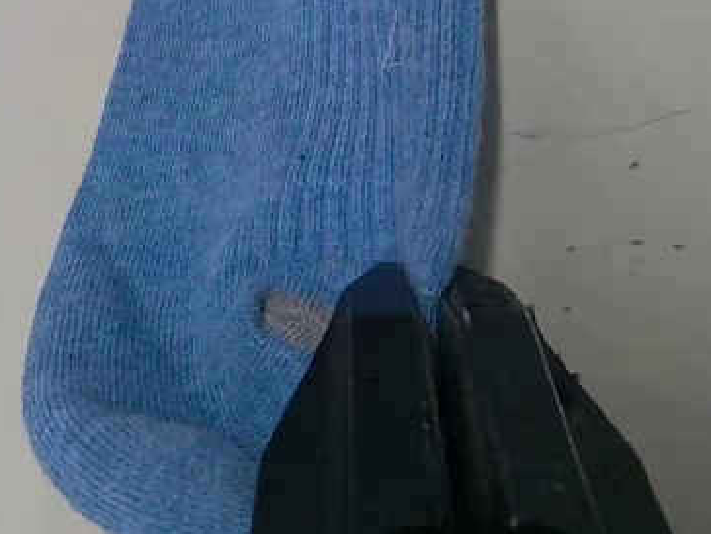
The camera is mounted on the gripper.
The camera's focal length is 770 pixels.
What margin of depth does the point at (79, 417) have over the point at (297, 396) in cm? Format: JSON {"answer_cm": 3.3}
